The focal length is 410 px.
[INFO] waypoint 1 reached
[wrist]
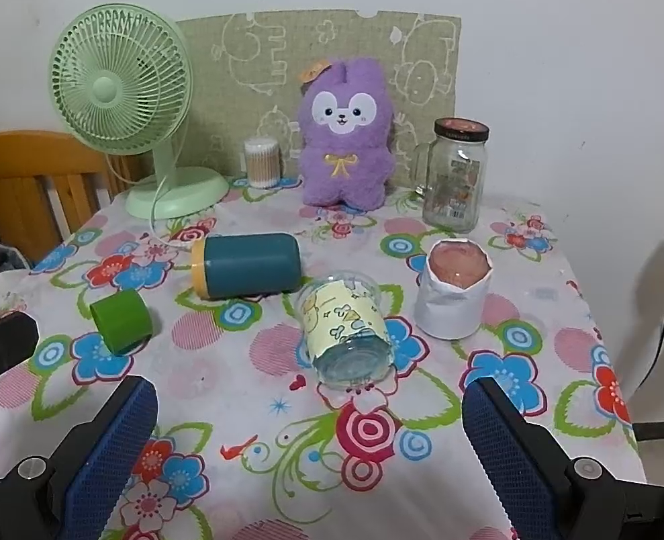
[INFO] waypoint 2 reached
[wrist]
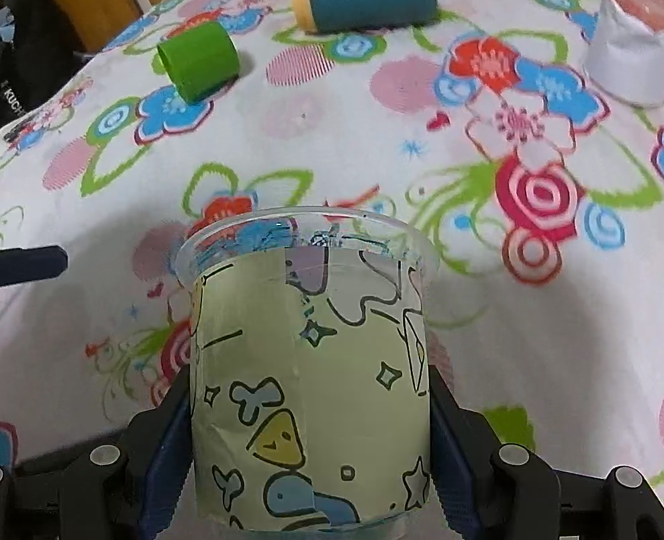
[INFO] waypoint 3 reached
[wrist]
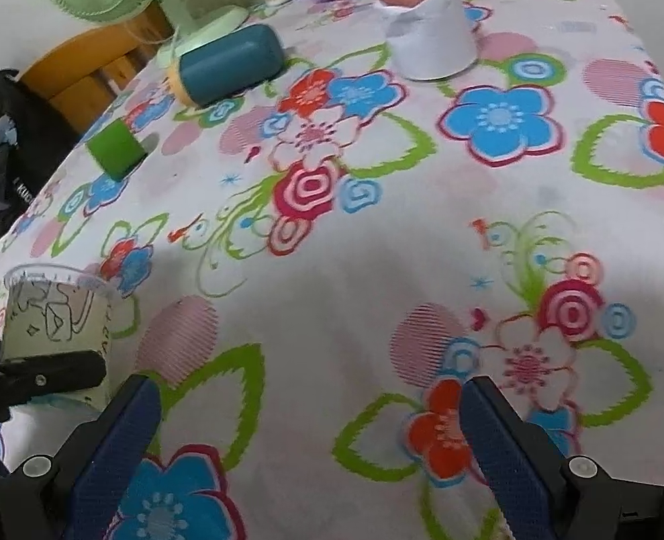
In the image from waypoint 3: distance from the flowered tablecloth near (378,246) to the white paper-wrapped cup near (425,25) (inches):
6.2
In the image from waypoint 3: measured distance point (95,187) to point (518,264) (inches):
16.6
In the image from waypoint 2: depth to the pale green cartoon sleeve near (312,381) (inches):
3.1
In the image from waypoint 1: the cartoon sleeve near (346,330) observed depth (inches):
11.7
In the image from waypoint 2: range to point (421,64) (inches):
10.1
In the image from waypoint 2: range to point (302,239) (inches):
3.5
